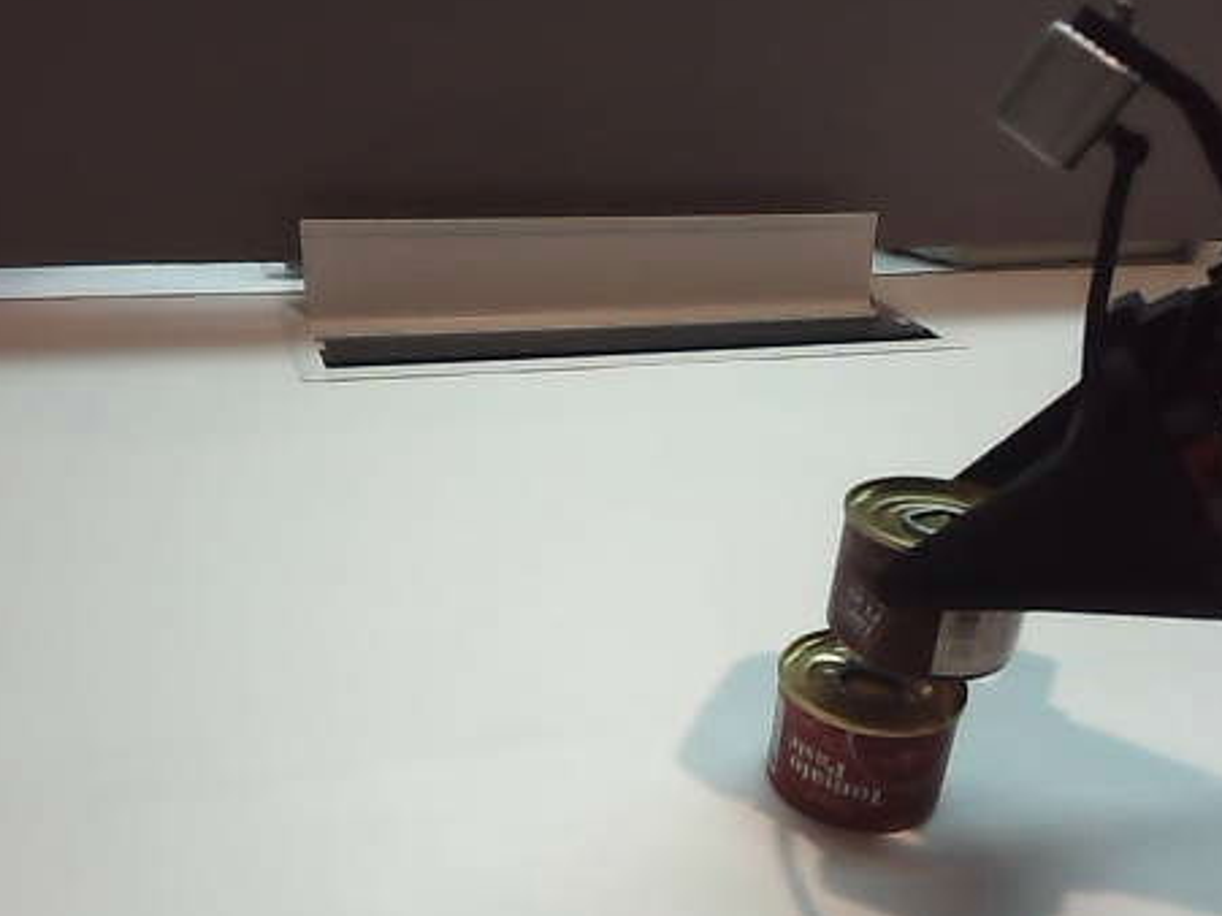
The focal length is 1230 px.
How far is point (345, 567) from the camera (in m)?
0.482
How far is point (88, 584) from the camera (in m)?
0.461
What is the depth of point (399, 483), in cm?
55.2
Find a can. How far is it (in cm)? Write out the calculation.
Position in the image: (860, 735)
Edges: (775, 712), (947, 761)
Apparent size = sqrt((947 - 775)**2 + (761 - 712)**2) = 179 px
Physical size ~ 5.1 cm
Distance from the camera = focal length * physical size / apparent size = 1230 * 5.1 / 179 = 35.0 cm
